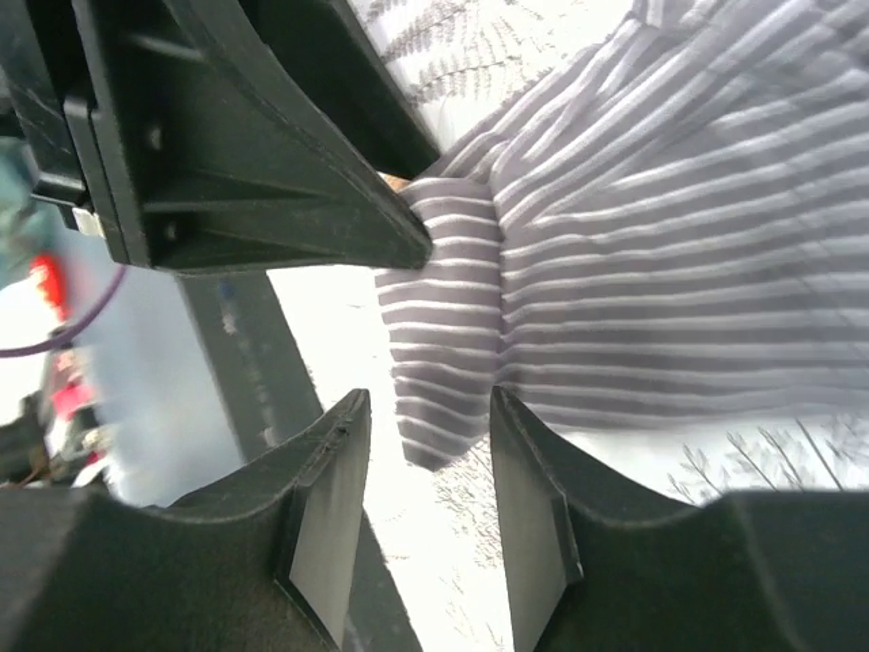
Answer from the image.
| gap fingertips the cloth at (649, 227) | 2.9 inches |
